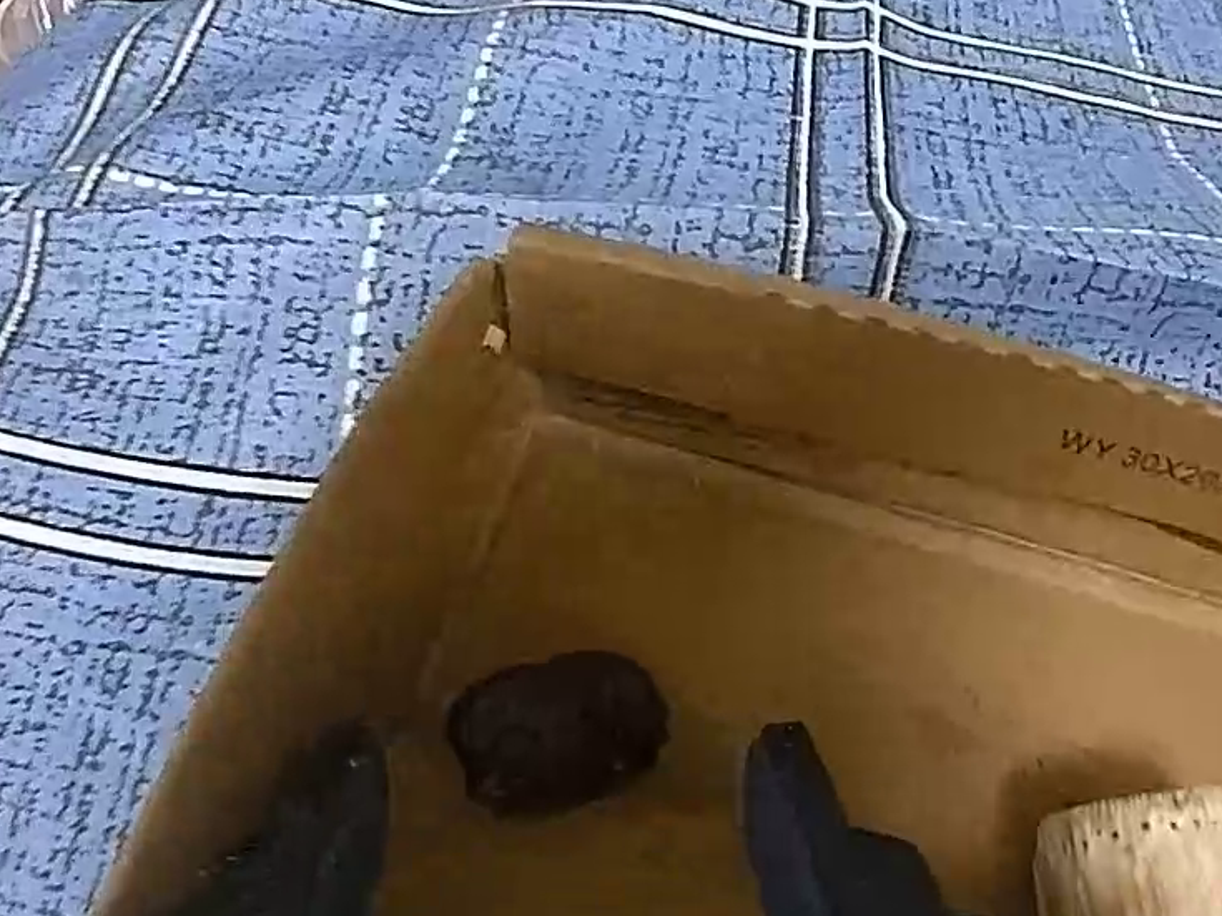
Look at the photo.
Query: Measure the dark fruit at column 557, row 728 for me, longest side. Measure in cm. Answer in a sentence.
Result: In the real world, the longest dimension of the dark fruit at column 557, row 728 is about 2.7 cm.
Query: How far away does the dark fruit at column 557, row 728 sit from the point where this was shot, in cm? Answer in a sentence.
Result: The camera sees the dark fruit at column 557, row 728 at a depth of 12.1 cm.
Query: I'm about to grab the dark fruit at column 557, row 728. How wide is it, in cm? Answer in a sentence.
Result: Side to side, the width of the dark fruit at column 557, row 728 is about 1.9 cm.
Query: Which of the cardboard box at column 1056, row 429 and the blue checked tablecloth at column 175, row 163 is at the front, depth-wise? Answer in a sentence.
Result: Of the blue checked tablecloth at column 175, row 163 and the cardboard box at column 1056, row 429, the one nearer the lens is the cardboard box.
